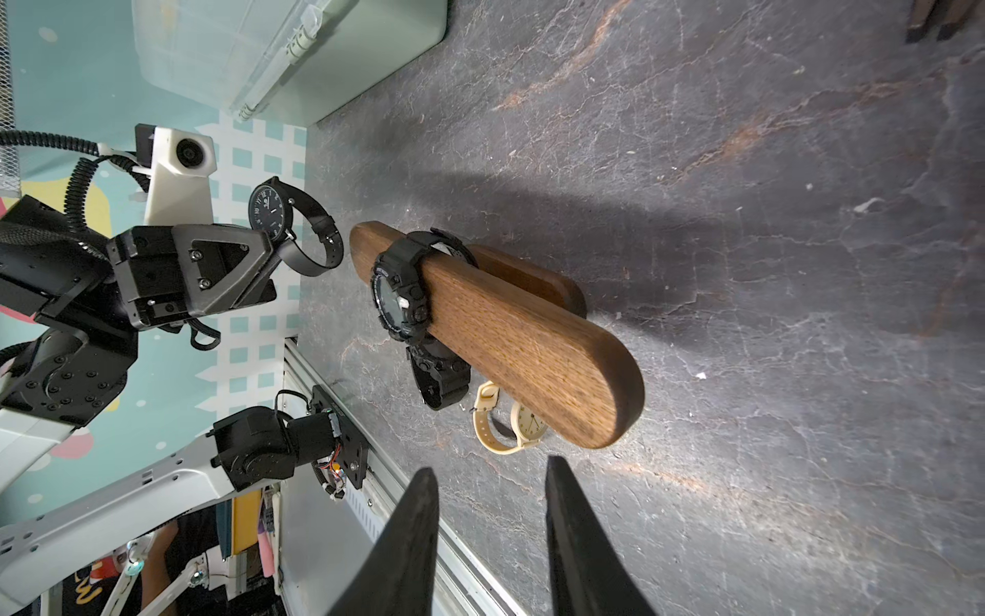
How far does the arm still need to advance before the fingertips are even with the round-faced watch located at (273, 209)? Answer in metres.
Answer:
0.189 m ahead.
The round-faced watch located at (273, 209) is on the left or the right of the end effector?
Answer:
It's left for the round-faced watch located at (273, 209).
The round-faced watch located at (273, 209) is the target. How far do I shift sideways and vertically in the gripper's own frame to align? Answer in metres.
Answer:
It's 0.157 m left and 0.030 m up in the gripper's frame.
